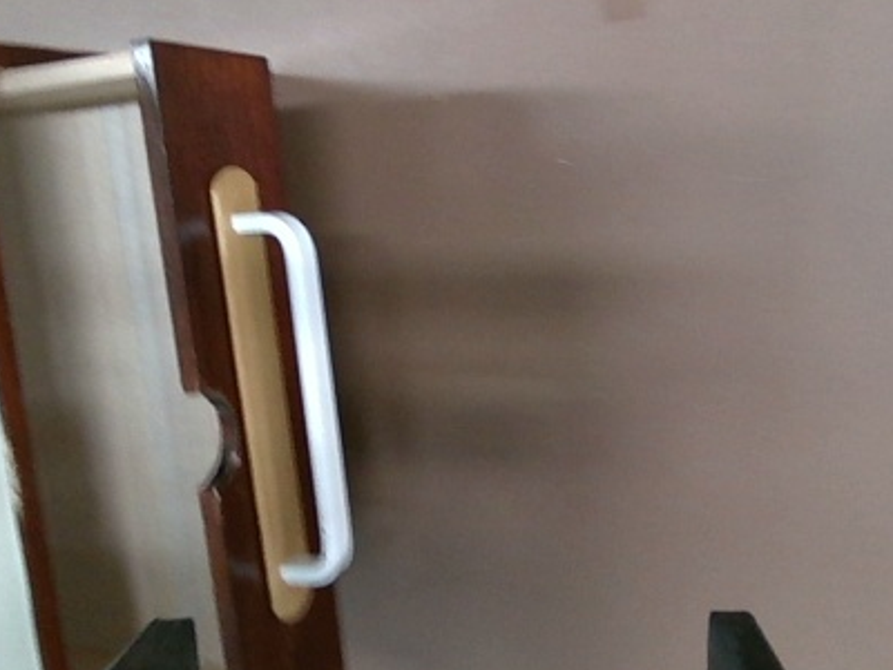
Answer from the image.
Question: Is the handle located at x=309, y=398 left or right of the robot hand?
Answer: left

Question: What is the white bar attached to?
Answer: A tan strip on dark reddish-brown wood

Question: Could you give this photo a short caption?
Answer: Wooden drawer-like box with a white handle

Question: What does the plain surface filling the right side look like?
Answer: It is a smooth, pinkish-brown surface with soft shadows across it.

